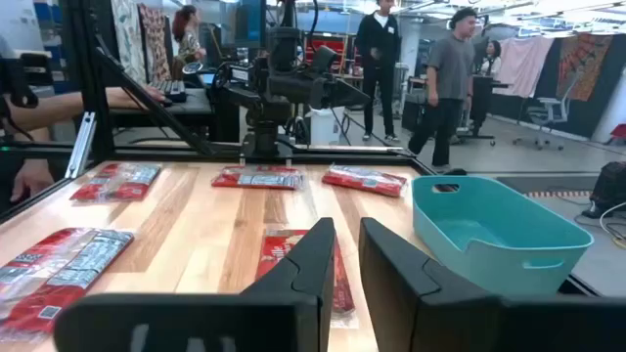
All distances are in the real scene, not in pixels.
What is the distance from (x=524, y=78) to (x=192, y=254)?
566.6cm

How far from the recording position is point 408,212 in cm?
55.7

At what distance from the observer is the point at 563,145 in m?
4.761

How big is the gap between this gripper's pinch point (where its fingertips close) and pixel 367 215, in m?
0.439

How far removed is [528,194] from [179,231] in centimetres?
331.7

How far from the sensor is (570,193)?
2.979 metres

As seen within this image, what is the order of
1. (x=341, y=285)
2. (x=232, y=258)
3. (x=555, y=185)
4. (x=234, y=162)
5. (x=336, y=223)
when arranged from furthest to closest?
1. (x=555, y=185)
2. (x=234, y=162)
3. (x=336, y=223)
4. (x=232, y=258)
5. (x=341, y=285)

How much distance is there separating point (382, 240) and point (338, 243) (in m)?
0.363

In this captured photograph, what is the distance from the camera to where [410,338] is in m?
0.062

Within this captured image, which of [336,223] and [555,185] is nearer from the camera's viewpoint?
[336,223]

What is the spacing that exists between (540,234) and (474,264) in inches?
5.26

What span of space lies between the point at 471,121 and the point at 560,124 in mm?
1376

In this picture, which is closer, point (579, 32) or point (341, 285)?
point (341, 285)

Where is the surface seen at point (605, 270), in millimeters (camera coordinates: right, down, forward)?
(1721, 555, 1866)

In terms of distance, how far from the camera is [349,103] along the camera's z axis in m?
0.640

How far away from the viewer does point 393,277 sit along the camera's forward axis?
0.070 meters

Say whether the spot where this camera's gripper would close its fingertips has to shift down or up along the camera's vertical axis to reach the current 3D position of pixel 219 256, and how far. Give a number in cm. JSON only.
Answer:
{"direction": "down", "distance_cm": 8.3}

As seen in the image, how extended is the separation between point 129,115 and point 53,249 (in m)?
0.718

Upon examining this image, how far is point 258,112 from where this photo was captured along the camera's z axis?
0.719 metres

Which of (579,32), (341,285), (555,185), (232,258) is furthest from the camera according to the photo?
(579,32)

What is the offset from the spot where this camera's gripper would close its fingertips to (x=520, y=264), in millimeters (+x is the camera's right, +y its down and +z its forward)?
(196, 70, 209)

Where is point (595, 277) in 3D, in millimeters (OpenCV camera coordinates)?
(1599, 575, 1800)

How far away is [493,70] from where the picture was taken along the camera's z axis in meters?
4.748

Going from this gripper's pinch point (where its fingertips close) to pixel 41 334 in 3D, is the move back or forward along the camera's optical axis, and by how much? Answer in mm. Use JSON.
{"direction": "forward", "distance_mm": 161}

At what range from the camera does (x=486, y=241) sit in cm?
47.1

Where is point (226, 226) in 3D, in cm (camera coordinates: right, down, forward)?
(-13.8, 7.4, 47.5)
